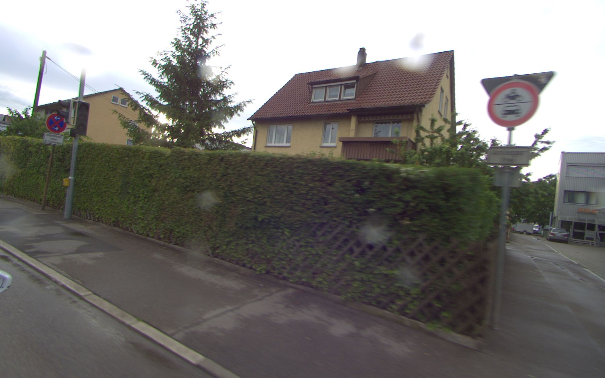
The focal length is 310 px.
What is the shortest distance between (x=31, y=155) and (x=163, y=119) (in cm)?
437

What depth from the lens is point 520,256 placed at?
577 inches

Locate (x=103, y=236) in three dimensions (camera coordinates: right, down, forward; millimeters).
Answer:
(-4529, 838, 7020)

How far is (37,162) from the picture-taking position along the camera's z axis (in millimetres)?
10195

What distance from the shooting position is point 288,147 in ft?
68.3

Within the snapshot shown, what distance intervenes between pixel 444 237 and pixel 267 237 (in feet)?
8.65

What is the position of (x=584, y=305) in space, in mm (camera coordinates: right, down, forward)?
(5677, 2104, 6297)

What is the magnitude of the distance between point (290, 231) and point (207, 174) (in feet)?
6.99

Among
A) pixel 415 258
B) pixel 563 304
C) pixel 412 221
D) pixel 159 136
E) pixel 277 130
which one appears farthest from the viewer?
pixel 277 130

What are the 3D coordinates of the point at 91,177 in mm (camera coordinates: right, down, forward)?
(-5730, -528, 8377)

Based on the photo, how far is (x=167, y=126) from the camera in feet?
38.5

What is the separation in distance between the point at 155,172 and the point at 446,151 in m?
10.5

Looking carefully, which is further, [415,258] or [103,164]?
[103,164]

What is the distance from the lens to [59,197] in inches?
370

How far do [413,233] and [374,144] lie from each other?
12517 mm

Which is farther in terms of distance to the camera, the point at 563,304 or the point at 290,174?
the point at 563,304

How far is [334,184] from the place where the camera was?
4466 millimetres

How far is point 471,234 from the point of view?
4059 millimetres

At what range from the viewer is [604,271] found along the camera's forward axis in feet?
43.0

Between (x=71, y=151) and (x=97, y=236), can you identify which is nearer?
(x=97, y=236)

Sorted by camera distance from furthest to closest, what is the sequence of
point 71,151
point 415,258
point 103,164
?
point 71,151 > point 103,164 > point 415,258

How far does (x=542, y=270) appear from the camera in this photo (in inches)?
425

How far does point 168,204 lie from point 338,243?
3.98m
